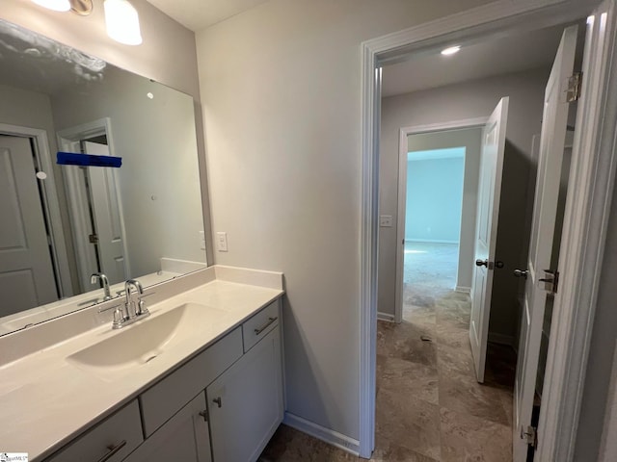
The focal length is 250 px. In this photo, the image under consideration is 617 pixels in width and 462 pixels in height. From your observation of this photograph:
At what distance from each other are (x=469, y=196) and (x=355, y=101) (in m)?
3.04

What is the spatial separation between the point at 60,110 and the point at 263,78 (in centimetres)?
90

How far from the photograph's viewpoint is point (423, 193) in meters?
7.25

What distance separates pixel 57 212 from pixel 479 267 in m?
2.69

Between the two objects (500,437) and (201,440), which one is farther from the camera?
(500,437)

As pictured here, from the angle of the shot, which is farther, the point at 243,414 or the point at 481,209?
the point at 481,209

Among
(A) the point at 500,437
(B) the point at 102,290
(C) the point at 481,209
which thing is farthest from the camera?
(C) the point at 481,209

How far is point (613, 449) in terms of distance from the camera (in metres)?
0.81

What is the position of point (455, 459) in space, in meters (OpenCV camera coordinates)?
(0.78, 1.22, 1.33)

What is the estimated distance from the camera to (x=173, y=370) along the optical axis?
0.83m

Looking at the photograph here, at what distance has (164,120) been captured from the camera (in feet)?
4.65

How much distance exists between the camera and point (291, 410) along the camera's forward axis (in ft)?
5.15

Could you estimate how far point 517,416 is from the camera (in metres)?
1.33

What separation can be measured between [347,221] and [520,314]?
2.05 m

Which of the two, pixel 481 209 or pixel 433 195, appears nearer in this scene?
pixel 481 209

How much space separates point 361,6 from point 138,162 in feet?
4.27

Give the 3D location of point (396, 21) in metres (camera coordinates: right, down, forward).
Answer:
(0.37, -0.88, 1.05)

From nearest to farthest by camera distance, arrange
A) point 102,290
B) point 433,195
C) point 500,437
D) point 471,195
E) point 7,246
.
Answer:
point 7,246, point 102,290, point 500,437, point 471,195, point 433,195

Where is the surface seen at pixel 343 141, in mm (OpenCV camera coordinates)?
(169, -429, 1204)

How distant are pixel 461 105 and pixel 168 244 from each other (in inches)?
103

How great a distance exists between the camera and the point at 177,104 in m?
1.46

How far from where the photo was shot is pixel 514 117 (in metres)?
2.09

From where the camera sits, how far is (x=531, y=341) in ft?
3.62
